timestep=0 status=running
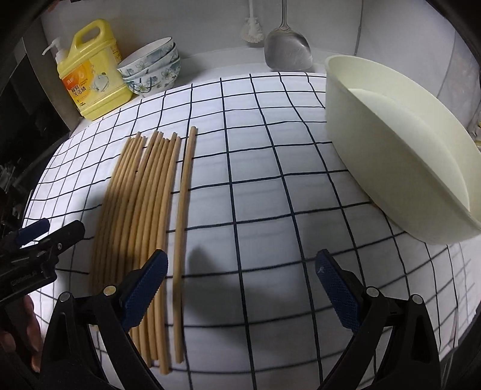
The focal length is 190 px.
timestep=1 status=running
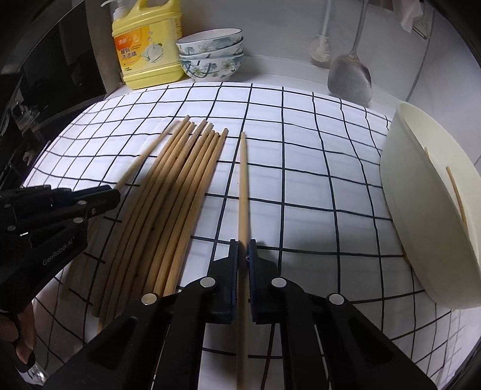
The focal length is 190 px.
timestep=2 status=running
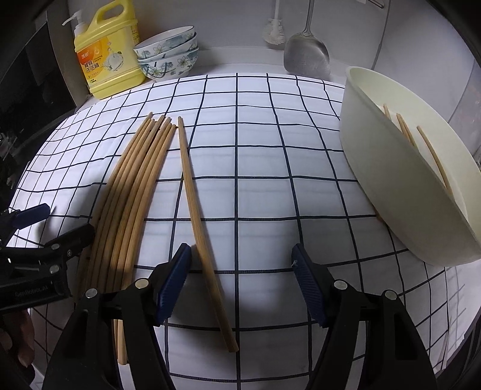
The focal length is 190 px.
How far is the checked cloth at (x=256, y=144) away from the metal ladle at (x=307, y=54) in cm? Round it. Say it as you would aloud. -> Twenty-four centimetres.
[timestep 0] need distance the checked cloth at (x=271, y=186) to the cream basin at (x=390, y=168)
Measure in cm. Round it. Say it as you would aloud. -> Ten centimetres.
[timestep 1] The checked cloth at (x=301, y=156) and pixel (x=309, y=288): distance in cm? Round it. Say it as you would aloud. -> Thirteen centimetres.
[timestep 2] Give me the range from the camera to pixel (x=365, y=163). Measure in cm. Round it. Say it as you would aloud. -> Thirteen centimetres.
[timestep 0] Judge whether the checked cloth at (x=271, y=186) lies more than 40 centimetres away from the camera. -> No.
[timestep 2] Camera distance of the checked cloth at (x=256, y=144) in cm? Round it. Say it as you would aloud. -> Eighteen centimetres.
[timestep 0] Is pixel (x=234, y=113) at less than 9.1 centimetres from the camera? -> No.
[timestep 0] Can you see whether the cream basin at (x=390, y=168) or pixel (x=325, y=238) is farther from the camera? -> Pixel (x=325, y=238).
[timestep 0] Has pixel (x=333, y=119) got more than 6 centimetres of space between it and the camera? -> Yes.
